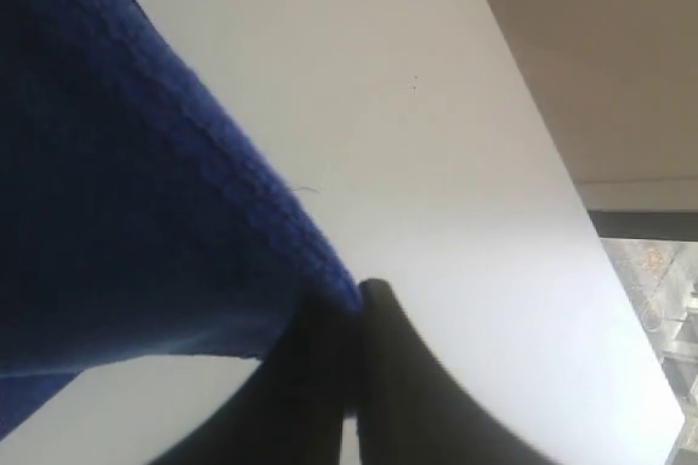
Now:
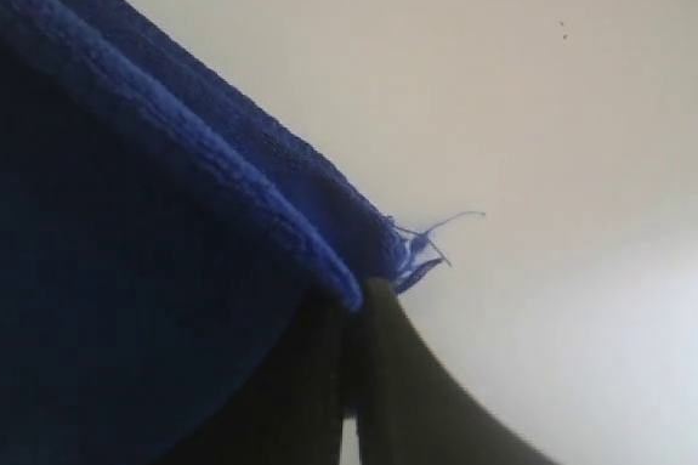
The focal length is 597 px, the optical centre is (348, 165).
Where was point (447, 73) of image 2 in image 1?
[319, 107]
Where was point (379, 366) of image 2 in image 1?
on the gripper
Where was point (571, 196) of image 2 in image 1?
[367, 206]
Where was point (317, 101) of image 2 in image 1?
[230, 105]
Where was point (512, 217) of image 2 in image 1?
[326, 211]
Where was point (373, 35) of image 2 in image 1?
[280, 69]
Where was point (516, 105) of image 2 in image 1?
[356, 139]
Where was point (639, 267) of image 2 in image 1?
[390, 259]
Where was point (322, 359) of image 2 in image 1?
on the gripper
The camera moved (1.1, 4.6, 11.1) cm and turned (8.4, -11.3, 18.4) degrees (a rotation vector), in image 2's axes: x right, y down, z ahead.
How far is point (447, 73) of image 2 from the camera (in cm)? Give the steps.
Same point in image 1: (319, 107)
Lens distortion: small
With the camera's turn undone = (319, 107) rotated by (-8.4, 11.3, -18.4) degrees = (433, 187)
Shift in y = 187 - 73 = 114 px
Pixels from centre = 187 - 165 = 22 px
Depth = (focal length * move down - pixels from centre * move ahead) / shift = (597 * 4.6 - 22 * 11.1) / 114 = (2746.2 - 244.2) / 114 = 2502 / 114 = 21.9 cm
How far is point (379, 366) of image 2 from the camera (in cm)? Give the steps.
Same point in image 1: it moves with the camera, so can't triangulate
Depth ≈ 8.4 cm
